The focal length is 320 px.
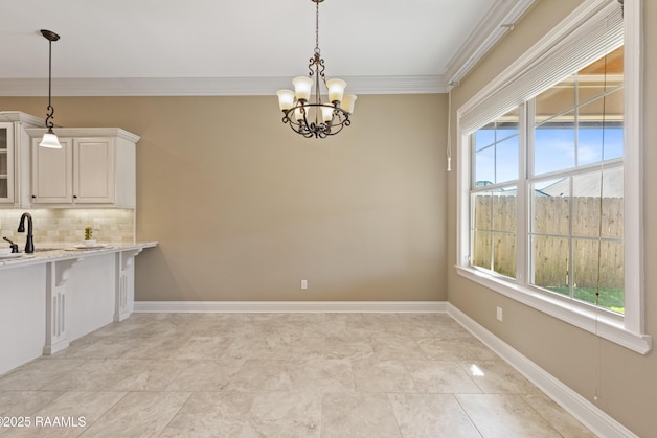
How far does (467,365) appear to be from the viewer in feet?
8.83

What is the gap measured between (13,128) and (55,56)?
98cm

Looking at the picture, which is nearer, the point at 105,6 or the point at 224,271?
the point at 105,6

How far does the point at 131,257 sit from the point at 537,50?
4660 mm

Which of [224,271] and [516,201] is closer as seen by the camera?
[516,201]

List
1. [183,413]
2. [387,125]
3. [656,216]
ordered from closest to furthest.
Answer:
[656,216] → [183,413] → [387,125]

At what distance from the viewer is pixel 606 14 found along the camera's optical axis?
1771mm

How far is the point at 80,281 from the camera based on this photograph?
3.34 m

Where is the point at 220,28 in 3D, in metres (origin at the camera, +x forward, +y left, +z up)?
(3.09, 1.03, 1.82)

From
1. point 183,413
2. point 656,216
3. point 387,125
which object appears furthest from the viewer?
point 387,125

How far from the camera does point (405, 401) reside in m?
2.16

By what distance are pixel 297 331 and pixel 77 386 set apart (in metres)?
1.88

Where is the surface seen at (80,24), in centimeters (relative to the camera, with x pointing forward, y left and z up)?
(301, 232, 182)

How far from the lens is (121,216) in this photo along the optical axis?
418cm

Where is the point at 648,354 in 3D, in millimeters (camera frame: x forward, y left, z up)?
(1556, -1531, -651)

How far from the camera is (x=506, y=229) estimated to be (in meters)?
3.01

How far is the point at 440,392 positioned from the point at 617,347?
1073mm

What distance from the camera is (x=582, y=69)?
6.96 feet

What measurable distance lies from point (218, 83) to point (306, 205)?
76.2 inches

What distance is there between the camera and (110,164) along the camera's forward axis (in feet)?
12.5

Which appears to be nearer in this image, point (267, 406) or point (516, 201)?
point (267, 406)

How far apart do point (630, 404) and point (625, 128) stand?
4.61 feet

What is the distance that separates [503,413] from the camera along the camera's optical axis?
2.03m
